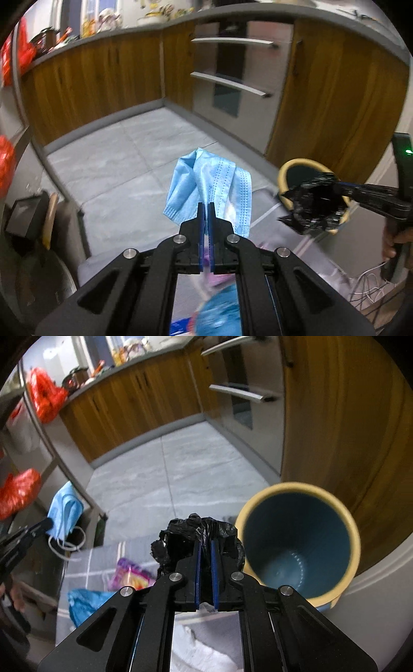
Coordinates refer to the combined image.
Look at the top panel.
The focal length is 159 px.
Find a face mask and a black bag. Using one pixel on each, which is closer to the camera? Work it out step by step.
Face mask: pixel (207, 178), depth ≈ 13.8 cm
Black bag: pixel (318, 207), depth ≈ 20.4 cm
Compare the depths: 13.8 < 20.4
Closer to the camera: face mask
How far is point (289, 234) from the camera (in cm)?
31.0
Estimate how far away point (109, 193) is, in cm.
65.6
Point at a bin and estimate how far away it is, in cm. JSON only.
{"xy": [284, 178], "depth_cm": 39.6}
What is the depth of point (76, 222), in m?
0.43
